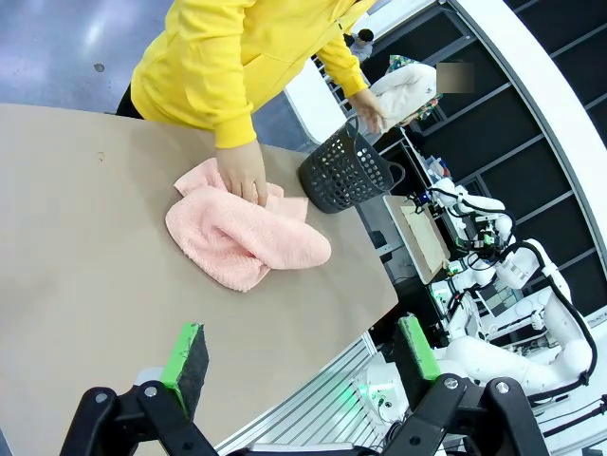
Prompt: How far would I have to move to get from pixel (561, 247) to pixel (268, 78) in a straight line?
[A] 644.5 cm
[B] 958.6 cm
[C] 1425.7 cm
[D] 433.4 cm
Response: D

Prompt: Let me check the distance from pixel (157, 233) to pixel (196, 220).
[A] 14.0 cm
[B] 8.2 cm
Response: B

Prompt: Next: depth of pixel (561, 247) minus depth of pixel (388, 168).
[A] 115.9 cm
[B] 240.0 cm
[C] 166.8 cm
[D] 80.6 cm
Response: B

